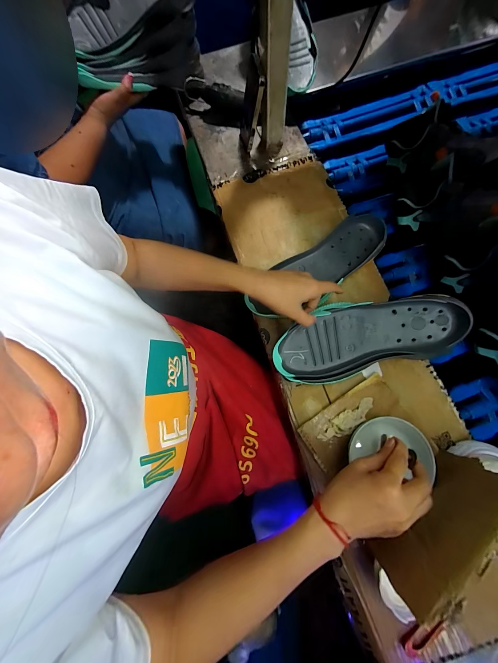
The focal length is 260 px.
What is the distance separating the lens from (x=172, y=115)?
0.878 m

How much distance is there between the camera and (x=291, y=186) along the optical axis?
54.1 cm

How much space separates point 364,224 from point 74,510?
55.1 cm

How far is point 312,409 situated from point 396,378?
0.158m

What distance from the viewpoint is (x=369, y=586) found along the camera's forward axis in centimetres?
38.2

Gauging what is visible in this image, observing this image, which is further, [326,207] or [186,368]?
[326,207]

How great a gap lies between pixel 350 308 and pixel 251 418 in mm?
255

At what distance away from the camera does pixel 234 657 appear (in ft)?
2.056

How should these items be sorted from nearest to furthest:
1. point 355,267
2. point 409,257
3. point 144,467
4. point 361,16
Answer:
point 144,467
point 355,267
point 409,257
point 361,16

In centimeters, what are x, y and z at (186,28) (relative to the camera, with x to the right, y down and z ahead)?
(-13.3, -65.8, 53.2)

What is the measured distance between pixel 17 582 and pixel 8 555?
2.0 centimetres

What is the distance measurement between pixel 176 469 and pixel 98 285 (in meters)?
0.198

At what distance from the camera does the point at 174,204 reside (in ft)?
2.349

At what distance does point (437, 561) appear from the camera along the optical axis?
25.8 cm

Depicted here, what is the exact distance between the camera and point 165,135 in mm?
837

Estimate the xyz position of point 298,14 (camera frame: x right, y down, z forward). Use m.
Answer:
(0.110, -0.703, 0.533)

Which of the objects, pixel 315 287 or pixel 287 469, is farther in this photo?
pixel 287 469

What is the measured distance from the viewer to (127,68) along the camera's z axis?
0.532 meters

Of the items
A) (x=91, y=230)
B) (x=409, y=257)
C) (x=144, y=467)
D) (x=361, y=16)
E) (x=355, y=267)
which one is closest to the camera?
(x=144, y=467)

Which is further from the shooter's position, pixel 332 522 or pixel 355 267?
pixel 355 267

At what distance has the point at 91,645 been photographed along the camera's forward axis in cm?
19.3

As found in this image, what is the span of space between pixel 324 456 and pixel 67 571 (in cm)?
32.7

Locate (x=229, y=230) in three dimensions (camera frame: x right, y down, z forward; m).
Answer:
(-0.039, -0.214, 0.531)
